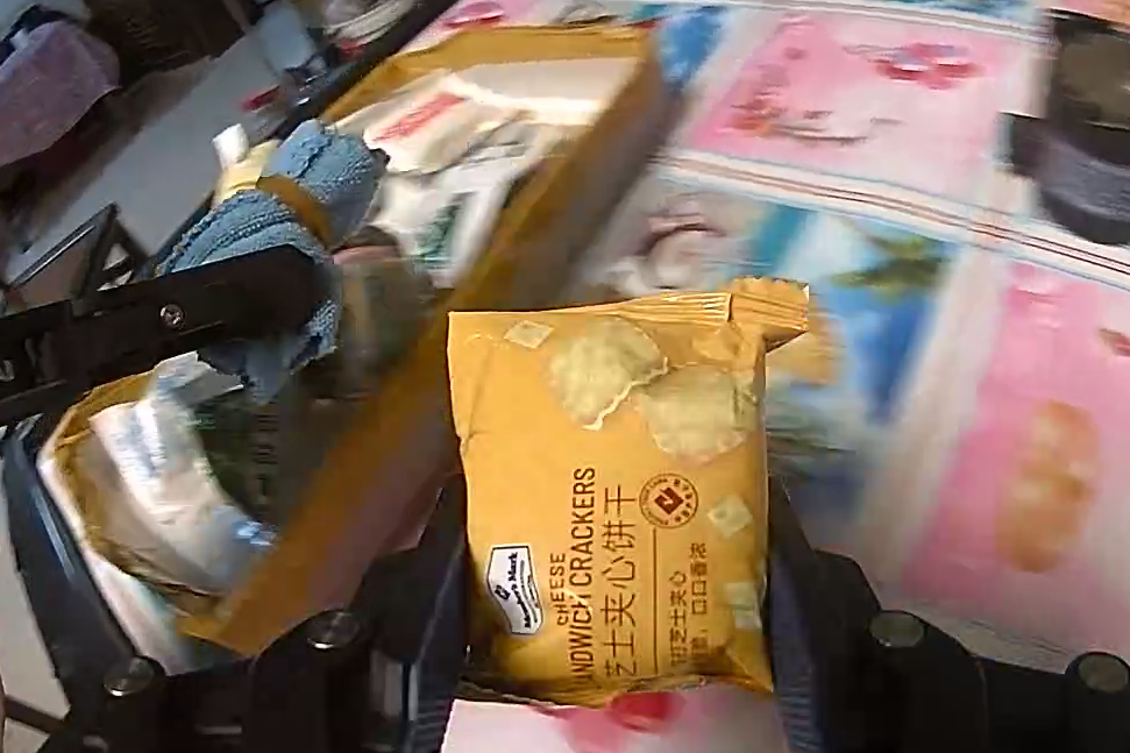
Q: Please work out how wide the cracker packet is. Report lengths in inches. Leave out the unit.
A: 1.7
